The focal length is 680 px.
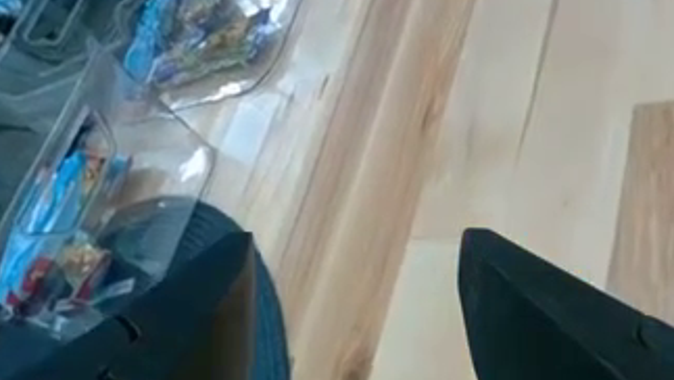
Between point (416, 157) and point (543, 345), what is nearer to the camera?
point (543, 345)

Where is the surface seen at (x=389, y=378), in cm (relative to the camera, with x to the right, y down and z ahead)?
(2.0, 7.3, 27.1)

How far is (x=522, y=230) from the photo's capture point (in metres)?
0.26

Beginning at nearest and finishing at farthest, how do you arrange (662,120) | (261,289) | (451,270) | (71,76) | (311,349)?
(662,120) < (451,270) < (311,349) < (261,289) < (71,76)

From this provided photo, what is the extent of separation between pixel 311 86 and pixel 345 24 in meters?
0.05

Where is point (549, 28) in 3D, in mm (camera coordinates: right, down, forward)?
(94, -72, 302)

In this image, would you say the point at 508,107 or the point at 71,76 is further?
the point at 71,76

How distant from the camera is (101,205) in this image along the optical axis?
1.595 feet

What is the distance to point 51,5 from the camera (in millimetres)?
579

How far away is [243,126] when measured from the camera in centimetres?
43.6

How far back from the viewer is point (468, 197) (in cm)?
28.8

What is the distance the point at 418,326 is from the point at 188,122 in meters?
0.28

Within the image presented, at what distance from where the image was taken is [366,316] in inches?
11.58

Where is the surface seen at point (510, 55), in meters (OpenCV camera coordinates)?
(0.078, -0.062, 0.309)

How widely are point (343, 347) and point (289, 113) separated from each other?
0.17 m

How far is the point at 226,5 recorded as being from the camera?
517mm

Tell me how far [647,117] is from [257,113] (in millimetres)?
246

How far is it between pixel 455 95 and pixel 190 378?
10.60 inches

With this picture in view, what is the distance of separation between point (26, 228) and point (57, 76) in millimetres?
145

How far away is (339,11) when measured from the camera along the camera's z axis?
1.398 feet

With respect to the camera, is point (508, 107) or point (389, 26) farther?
point (389, 26)

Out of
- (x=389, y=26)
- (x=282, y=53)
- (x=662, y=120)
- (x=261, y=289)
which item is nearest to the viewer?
(x=662, y=120)

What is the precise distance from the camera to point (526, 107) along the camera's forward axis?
0.948 feet
